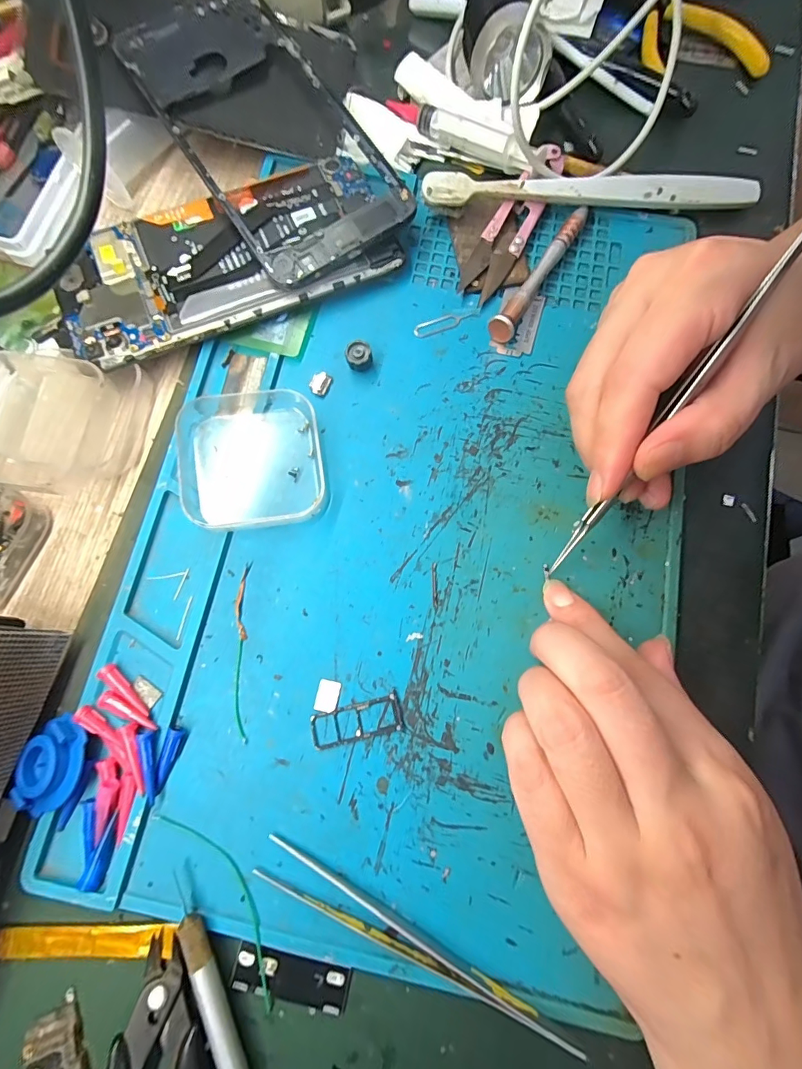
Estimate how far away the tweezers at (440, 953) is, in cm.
16.2
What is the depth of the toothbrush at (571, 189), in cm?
23.5
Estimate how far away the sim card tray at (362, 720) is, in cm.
18.4
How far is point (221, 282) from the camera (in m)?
0.215
